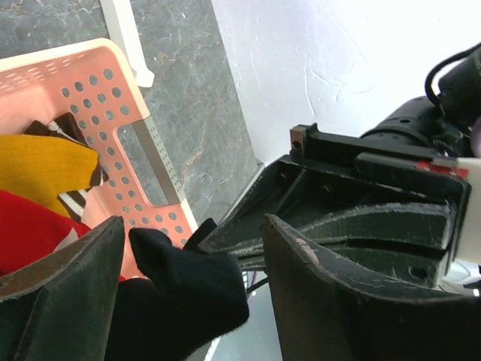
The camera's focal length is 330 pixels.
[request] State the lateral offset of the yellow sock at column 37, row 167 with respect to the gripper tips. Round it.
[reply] Left by 10 centimeters
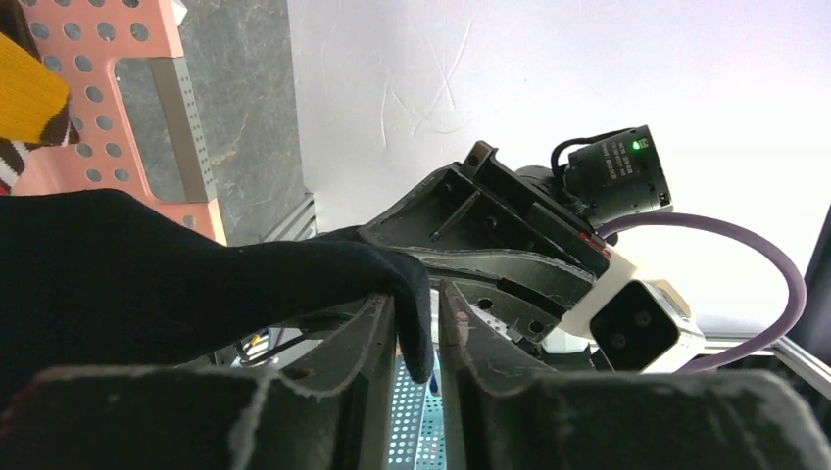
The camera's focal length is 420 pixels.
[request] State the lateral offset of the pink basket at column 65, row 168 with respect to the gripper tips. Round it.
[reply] Left by 20 centimeters
